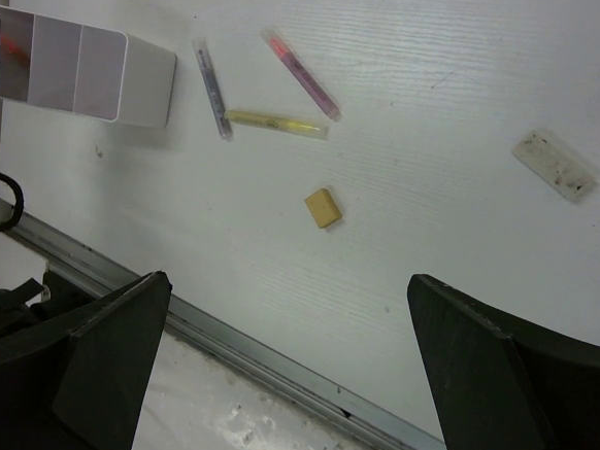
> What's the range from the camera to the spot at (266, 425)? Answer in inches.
It's roughly 17 in from the lens.
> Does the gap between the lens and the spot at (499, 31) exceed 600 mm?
no
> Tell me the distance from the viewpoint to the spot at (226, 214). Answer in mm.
It's roughly 449 mm from the lens.
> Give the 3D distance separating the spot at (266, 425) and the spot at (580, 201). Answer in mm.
Straight line: 367 mm.
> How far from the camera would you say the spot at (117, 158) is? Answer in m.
Around 0.53 m.
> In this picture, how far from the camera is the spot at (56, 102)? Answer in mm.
Close to 454 mm.
